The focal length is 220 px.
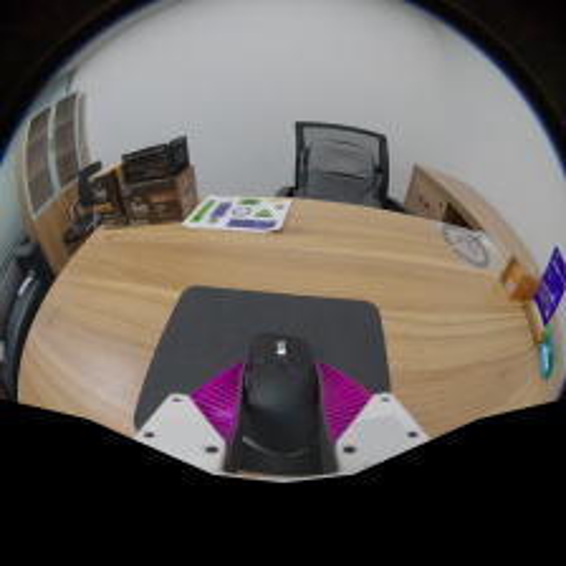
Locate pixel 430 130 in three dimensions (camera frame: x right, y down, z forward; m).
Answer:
(1.054, -1.086, 0.995)

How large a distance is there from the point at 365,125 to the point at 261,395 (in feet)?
5.204

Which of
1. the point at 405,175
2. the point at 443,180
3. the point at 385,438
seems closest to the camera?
the point at 385,438

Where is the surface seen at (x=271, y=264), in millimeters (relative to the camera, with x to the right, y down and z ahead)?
(-17, -26, 323)

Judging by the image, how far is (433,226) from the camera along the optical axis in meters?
0.436

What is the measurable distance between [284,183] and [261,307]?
146.4 centimetres

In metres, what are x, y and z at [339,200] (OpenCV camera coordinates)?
(0.209, -0.301, 0.765)

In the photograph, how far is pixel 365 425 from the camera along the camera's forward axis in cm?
7.7

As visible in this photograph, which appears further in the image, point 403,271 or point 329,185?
point 329,185

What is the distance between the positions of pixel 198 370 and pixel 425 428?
0.253m

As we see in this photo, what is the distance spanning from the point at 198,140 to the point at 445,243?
5.372 feet

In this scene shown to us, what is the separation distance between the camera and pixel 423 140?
1075 millimetres

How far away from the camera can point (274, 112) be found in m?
1.131

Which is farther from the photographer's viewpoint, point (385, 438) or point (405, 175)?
point (405, 175)

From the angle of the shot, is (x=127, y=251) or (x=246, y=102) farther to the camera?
(x=246, y=102)

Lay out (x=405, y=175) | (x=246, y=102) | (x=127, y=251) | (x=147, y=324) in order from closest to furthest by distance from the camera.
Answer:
(x=147, y=324) < (x=127, y=251) < (x=246, y=102) < (x=405, y=175)

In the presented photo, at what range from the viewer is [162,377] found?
193mm

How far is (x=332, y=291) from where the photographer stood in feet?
0.944

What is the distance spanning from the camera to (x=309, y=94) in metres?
1.013

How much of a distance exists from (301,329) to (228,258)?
16.1cm

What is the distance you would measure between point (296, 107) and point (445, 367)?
152.8 centimetres

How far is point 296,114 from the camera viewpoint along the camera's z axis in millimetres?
1136

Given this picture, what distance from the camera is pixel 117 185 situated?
0.333 meters
